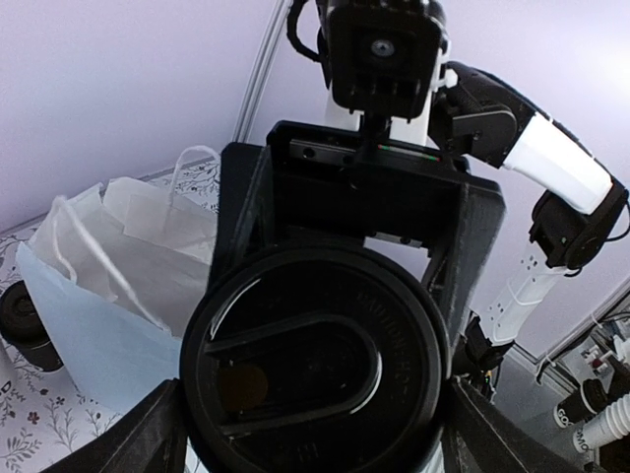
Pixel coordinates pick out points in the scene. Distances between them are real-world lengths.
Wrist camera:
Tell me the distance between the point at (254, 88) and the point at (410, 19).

Around 82.7 centimeters.

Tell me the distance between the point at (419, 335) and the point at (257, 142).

Around 89.0 centimeters.

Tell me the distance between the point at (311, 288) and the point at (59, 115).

Around 59.2 centimeters.

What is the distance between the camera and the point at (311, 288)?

Around 9.4 centimeters.

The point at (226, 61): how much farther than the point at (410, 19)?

Around 62.0 centimeters.

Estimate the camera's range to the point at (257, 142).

Around 91.1 centimeters.

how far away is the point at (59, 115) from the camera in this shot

Around 43.8 centimeters.

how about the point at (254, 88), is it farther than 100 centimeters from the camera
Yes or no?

No.

